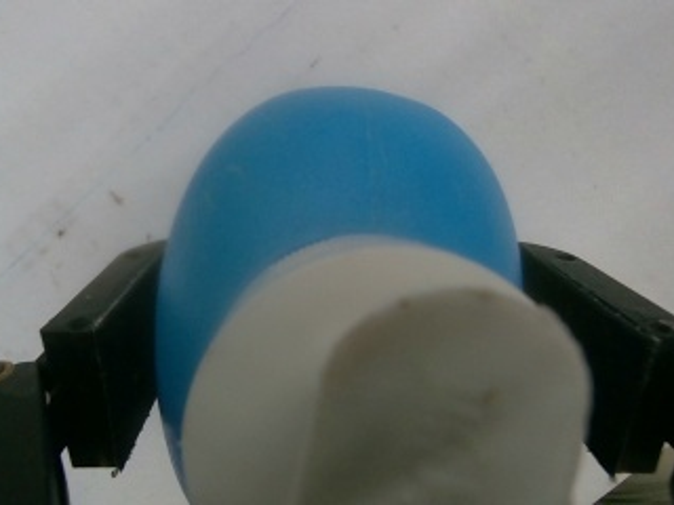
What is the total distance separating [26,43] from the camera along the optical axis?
0.193 meters

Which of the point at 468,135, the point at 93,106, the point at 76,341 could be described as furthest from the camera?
the point at 468,135

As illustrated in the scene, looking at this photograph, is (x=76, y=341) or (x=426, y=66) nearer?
(x=76, y=341)

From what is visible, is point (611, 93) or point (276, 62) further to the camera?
point (611, 93)

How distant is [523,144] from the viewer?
22.8cm

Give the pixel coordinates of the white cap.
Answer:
[397, 379]

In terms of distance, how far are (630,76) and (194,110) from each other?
0.682ft

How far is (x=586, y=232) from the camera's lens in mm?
238

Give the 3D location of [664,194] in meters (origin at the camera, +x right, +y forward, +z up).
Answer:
(0.162, 0.241, 0.029)

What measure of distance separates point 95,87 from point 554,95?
0.215 m

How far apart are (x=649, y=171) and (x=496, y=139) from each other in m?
0.080

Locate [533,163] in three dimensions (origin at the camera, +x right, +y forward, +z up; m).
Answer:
(0.095, 0.230, 0.043)

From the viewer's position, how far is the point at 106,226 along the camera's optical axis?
20.8 cm

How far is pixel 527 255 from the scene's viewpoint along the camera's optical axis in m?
0.102

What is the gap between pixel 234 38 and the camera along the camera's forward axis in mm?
204

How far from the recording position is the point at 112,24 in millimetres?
196

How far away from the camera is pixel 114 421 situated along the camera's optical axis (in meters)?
0.071

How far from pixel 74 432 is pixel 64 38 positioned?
195 mm
